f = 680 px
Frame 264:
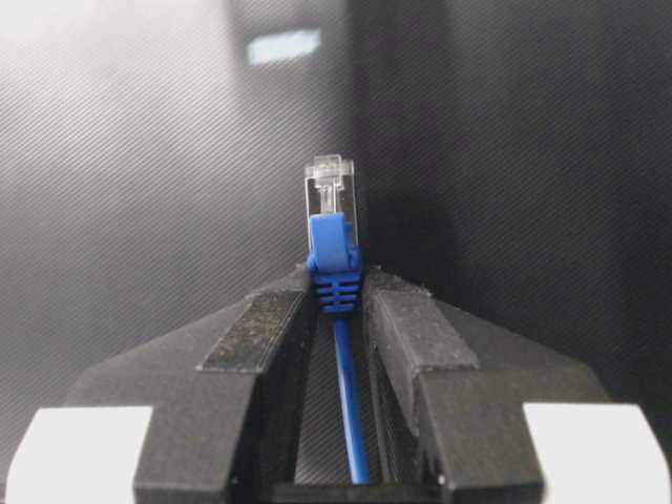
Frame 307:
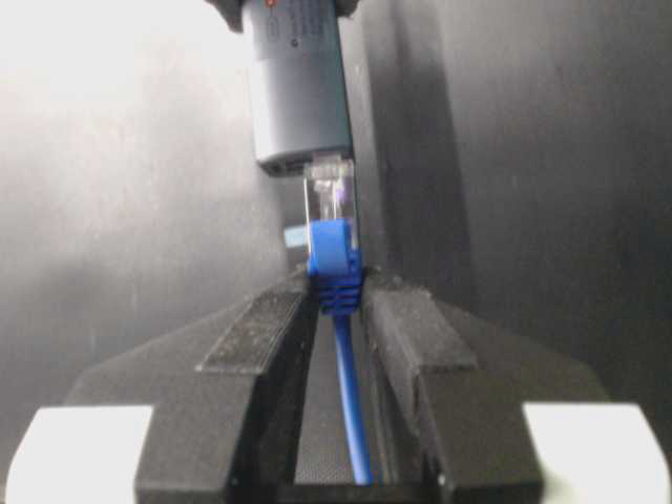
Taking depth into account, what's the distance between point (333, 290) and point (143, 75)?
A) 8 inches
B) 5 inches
B

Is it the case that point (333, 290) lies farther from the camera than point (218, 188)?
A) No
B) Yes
A

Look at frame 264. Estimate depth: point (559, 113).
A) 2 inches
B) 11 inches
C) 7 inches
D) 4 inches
C

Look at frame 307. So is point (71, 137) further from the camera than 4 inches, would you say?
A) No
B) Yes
B

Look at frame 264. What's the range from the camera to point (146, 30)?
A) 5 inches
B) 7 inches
B

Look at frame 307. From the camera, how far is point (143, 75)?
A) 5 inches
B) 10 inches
B

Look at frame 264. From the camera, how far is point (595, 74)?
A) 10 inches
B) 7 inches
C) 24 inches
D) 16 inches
B

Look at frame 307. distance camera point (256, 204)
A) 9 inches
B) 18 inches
A

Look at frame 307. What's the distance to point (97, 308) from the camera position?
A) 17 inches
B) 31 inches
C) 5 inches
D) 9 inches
D

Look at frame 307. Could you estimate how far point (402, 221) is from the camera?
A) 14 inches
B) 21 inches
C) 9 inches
C

